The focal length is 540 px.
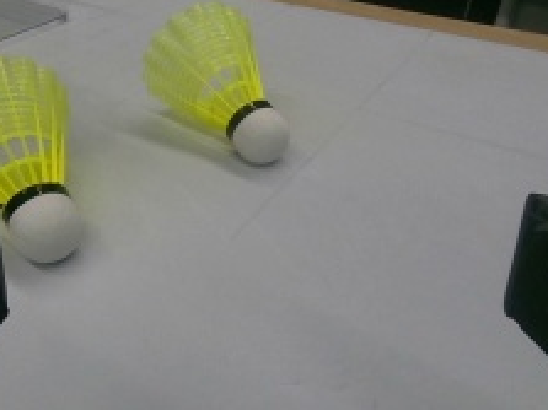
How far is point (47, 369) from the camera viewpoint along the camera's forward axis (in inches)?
6.29

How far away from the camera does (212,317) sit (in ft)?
0.598

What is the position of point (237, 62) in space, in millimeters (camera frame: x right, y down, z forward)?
(-18, -68, 255)

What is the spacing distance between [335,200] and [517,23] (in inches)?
58.79

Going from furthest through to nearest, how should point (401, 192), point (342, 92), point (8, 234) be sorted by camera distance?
point (342, 92) > point (401, 192) > point (8, 234)

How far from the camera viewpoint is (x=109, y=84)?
1.044 ft

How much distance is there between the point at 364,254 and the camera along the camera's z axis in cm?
21.4

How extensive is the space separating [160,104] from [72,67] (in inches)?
3.26

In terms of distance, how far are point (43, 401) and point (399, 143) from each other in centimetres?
20.6

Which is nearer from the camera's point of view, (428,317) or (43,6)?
(428,317)

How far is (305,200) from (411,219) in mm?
45

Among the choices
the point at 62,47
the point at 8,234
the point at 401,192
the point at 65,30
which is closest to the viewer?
the point at 8,234

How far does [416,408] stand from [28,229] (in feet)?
0.459

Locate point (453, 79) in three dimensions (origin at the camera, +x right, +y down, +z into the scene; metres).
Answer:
(0.111, -0.079, 0.348)

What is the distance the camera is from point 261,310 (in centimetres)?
18.6

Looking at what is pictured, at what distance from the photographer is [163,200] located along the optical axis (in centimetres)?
23.2

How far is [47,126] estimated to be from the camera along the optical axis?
207 millimetres

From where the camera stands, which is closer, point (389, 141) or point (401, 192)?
point (401, 192)

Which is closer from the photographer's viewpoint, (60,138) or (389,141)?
(60,138)

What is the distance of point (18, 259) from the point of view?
0.196m

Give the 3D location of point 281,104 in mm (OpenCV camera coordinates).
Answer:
(3, -58, 310)

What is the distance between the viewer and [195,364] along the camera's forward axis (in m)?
0.166

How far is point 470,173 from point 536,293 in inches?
7.29
